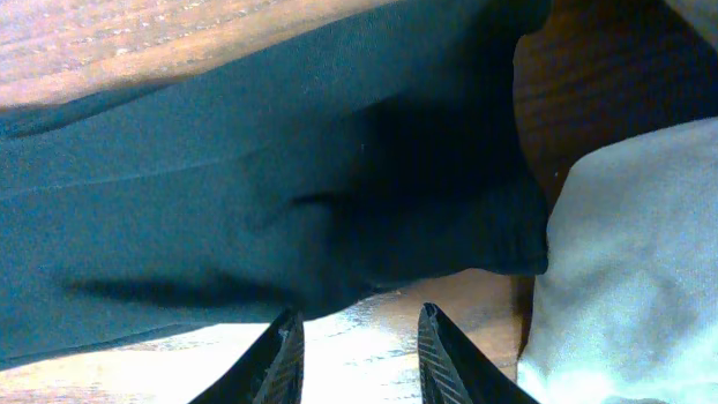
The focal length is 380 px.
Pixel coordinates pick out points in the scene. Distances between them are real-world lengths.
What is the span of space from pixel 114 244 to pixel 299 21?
0.107 metres

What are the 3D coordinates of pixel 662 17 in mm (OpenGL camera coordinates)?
(104, 63, -127)

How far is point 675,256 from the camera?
0.082 metres

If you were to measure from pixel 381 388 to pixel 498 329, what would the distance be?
4.6cm

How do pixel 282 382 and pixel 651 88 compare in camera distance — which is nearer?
pixel 282 382

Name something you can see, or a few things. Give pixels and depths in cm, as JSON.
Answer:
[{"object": "white cloth", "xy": [638, 257], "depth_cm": 8.6}]

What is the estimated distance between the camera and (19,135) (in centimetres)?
13.9

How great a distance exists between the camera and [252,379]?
60 millimetres

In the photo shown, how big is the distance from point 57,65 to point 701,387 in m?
0.234

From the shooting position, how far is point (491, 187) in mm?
128

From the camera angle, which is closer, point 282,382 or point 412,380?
point 282,382

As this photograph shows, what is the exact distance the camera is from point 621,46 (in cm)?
12.9

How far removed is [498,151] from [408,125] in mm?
33

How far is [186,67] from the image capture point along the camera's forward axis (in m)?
0.142

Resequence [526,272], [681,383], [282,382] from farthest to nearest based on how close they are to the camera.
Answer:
[526,272]
[681,383]
[282,382]

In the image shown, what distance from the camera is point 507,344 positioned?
0.428 ft

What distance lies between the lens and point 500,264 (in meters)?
0.127

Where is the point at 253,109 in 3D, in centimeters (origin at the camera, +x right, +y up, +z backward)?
(-3.7, 3.3, -13.1)
